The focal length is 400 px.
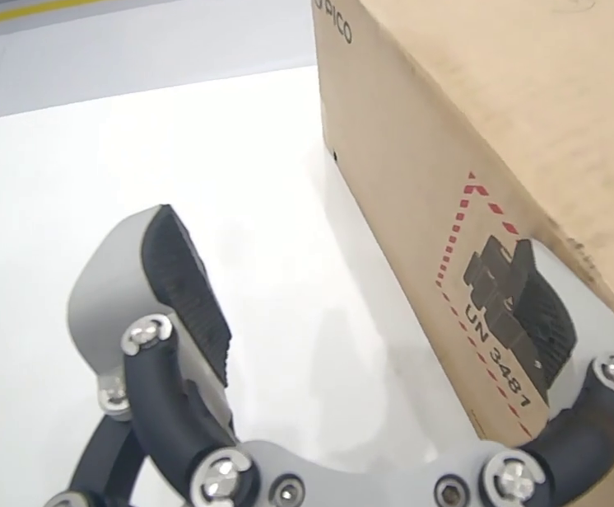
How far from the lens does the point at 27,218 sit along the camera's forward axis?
33.1cm

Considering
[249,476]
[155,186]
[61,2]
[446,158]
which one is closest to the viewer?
[249,476]

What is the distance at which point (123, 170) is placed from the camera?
35.0cm

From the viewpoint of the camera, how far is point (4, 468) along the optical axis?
24.1cm

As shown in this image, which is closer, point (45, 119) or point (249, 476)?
point (249, 476)

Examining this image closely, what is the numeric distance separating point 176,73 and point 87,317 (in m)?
1.577

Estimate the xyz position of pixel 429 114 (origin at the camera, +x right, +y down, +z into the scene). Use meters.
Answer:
(0.049, -0.056, 0.149)

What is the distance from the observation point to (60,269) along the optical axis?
30.5cm

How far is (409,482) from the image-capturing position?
0.186 feet

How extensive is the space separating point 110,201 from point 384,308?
0.234 m

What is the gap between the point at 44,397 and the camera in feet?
0.851

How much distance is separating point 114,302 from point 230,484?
2.05 inches

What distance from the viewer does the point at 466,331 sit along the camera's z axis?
19.2cm

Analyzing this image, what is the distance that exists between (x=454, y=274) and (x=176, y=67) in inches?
61.93

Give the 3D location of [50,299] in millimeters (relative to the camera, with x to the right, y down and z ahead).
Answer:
(-174, 31, 293)

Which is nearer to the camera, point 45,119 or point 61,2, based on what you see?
point 45,119

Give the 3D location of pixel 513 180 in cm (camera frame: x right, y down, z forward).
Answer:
(6.4, -2.2, 11.4)

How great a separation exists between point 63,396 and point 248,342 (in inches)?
4.38

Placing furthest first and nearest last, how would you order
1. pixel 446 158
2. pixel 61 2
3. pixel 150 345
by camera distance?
1. pixel 61 2
2. pixel 446 158
3. pixel 150 345

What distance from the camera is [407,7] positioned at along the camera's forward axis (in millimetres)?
160

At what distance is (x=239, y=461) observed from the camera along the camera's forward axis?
0.204 feet

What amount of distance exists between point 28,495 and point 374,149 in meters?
0.266

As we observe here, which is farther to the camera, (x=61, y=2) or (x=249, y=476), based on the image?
(x=61, y=2)
